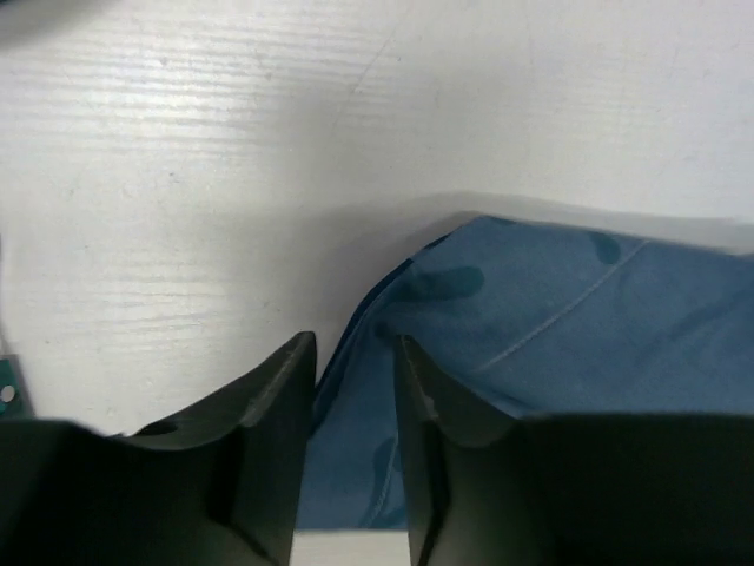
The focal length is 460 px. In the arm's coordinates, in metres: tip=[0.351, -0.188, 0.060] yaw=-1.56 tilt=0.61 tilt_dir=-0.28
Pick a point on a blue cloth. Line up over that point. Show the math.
Blue cloth: at (566, 320)
Spot straight below the gripper: (347, 322)
Offset right in the picture ≈ 0.077 m
Offset up in the picture ≈ 0.002 m
Picture right, in the arm's axes = (cos(yaw), sin(yaw)) = (cos(-1.56), sin(-1.56)) = (0.011, -1.000)
Picture up, in the arm's axes = (-sin(yaw), cos(yaw)) = (1.000, 0.011)
Move = offset right × picture right + offset up × picture up = 0.077 × (0.011, -1.000) + 0.002 × (1.000, 0.011) = (0.003, -0.077) m
Target = tip + move = (0.351, -0.188) + (0.003, -0.077) = (0.354, -0.265) m
Length of the move = √(0.003² + (-0.077)²) = 0.077 m
Lined up before the move (within 0.02 m)? 0.077 ≥ 0.02, so no
